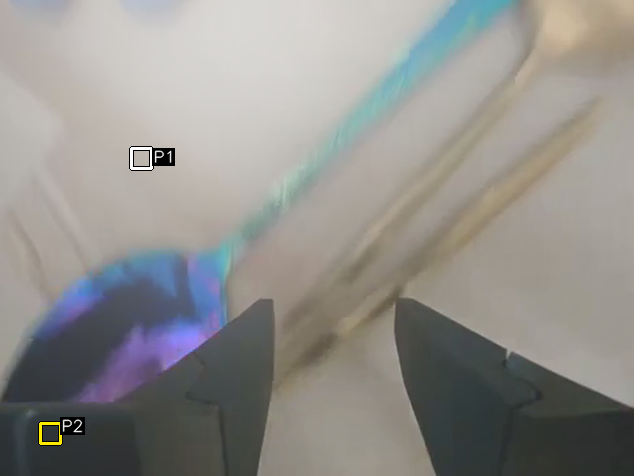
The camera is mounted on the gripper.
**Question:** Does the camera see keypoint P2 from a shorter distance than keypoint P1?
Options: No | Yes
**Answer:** Yes

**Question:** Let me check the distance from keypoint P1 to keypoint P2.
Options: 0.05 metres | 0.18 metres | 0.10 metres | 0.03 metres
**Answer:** 0.10 metres

